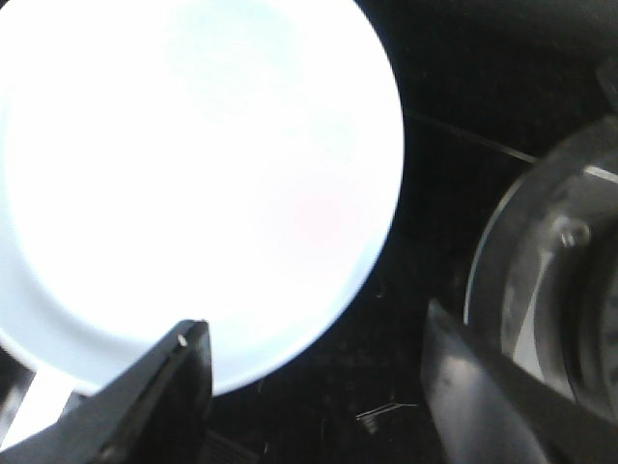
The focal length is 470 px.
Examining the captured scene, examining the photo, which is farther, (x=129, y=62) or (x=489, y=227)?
(x=129, y=62)

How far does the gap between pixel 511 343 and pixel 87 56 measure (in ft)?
0.688

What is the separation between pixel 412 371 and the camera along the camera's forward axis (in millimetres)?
185

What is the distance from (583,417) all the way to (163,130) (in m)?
0.184

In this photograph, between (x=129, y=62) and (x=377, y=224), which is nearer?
(x=377, y=224)

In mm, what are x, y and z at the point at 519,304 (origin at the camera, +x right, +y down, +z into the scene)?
(79, 31, 177)

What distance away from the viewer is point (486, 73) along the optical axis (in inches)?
7.92

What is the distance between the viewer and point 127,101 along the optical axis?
20.9 cm

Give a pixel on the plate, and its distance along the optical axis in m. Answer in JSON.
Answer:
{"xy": [183, 174], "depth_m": 0.204}

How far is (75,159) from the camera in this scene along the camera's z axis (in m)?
0.207

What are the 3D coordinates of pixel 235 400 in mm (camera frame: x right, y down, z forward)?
(-28, 71, 189)

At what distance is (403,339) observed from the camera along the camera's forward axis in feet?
0.614

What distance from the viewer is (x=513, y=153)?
19.4 centimetres

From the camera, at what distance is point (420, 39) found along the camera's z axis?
0.205 meters

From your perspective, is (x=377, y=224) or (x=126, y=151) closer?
(x=377, y=224)

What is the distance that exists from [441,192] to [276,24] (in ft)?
0.325

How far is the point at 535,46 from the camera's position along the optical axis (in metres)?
0.201

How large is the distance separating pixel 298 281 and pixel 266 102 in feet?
0.254
